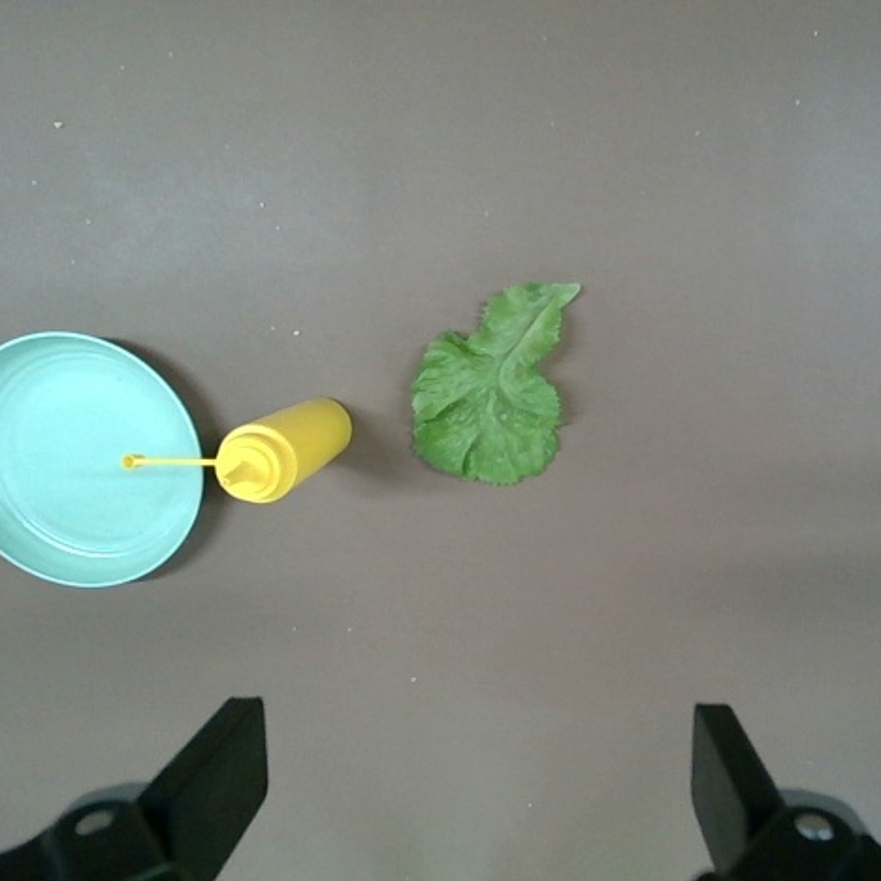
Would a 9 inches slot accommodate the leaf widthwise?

Yes

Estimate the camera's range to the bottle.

Approximately 16.9 inches

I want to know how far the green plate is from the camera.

Approximately 22.4 inches

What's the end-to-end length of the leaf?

Approximately 5.7 inches

